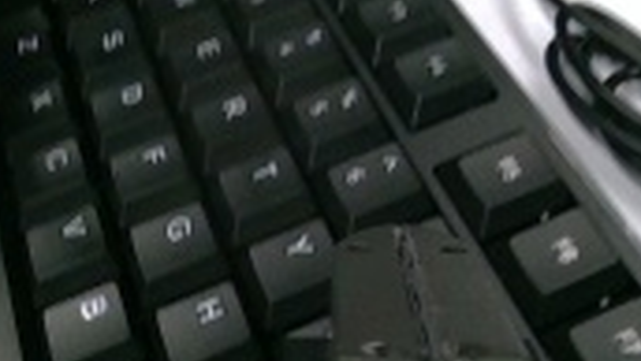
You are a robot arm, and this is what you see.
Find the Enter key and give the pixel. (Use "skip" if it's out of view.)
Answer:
skip
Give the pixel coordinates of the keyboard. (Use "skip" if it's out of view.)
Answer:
column 203, row 158
